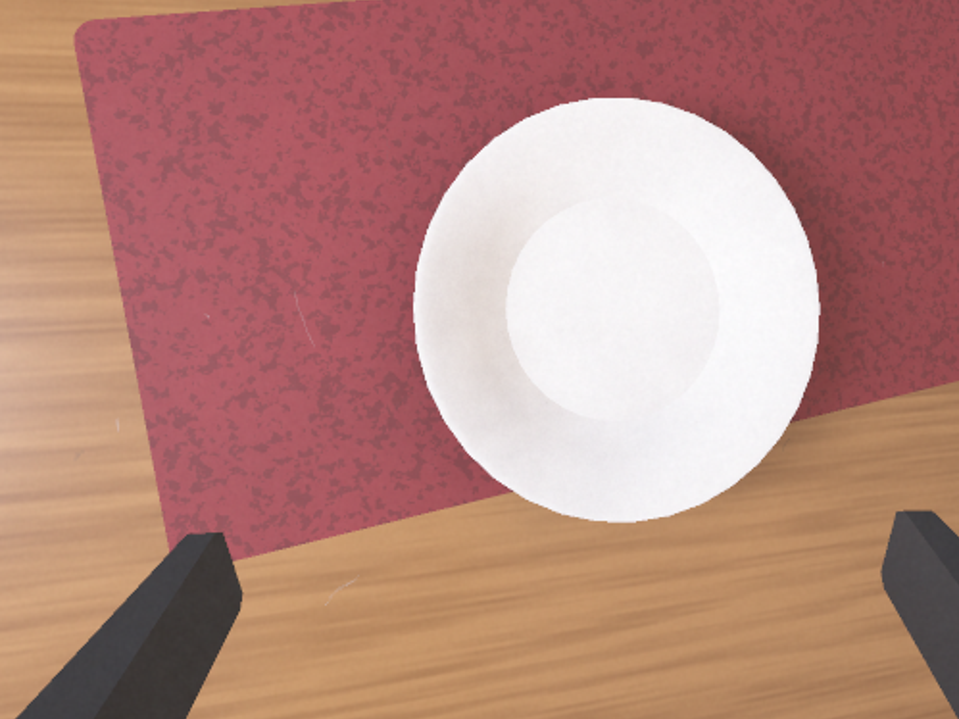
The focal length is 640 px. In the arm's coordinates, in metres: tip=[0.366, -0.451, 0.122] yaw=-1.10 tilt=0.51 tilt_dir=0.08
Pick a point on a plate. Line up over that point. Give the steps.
Plate: pixel (615, 310)
Going straight down, the gripper lands at: (480, 423)
Error right in the image ≈ 0.058 m
Error up in the image ≈ 0.042 m
Image right, in the arm's axes = (cos(yaw), sin(yaw)) = (cos(-1.10), sin(-1.10)) = (0.454, -0.891)
Image up, in the arm's axes = (-sin(yaw), cos(yaw)) = (0.891, 0.454)
Move = error right × image right + error up × image up = 0.058 × (0.454, -0.891) + 0.042 × (0.891, 0.454) = (0.064, -0.033) m
Goal = tip + move = (0.366, -0.451) + (0.064, -0.033) = (0.430, -0.484) m
Length of the move = √(0.064² + (-0.033)²) = 0.072 m
Lined up already (within 0.02 m)? 0.072 ≥ 0.02, so no
